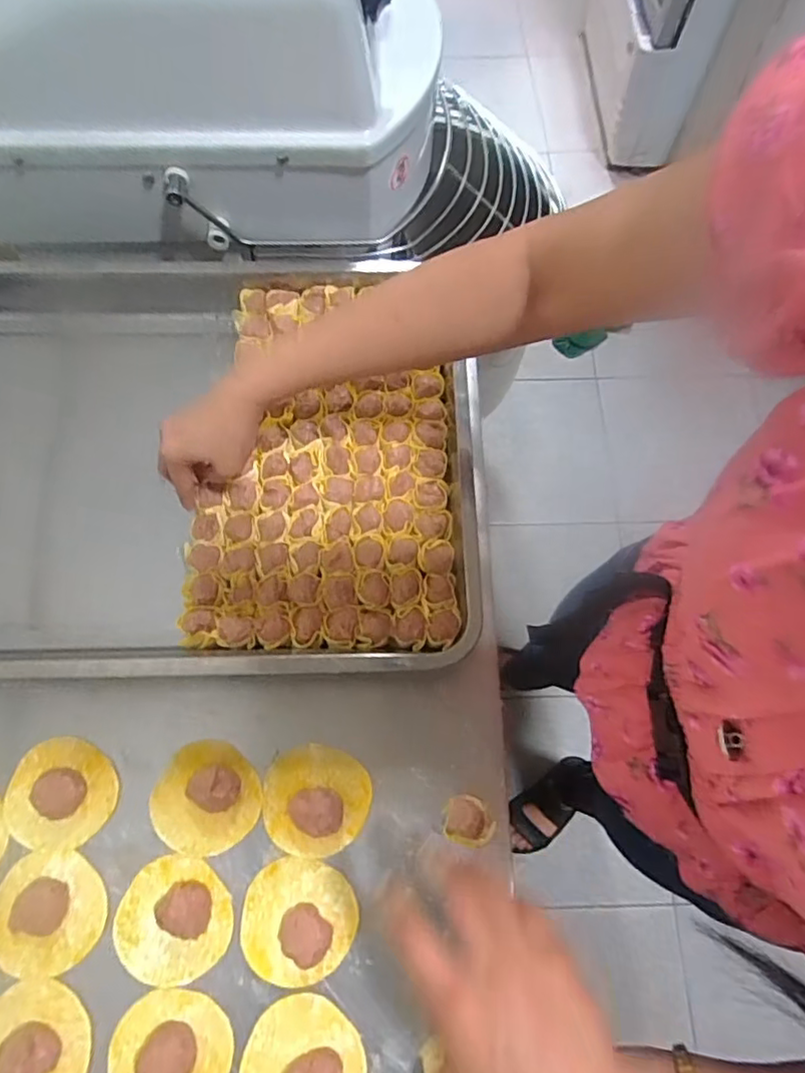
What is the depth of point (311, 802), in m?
0.444
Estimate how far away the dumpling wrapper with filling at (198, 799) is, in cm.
45.1
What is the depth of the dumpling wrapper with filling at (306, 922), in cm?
42.6
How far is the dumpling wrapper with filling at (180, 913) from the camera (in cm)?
42.5
